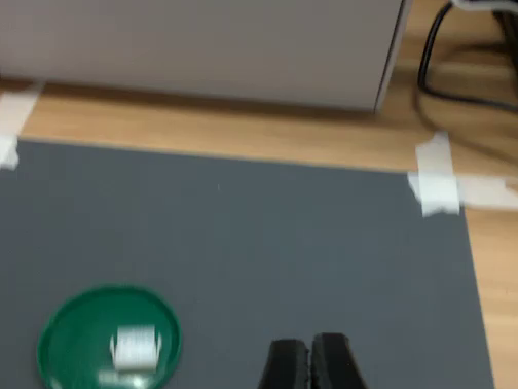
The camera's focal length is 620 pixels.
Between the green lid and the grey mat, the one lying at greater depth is the grey mat.
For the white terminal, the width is 1.2 inches.
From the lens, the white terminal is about 15.5 inches away.
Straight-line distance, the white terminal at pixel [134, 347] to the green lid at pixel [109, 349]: 0.6 inches.
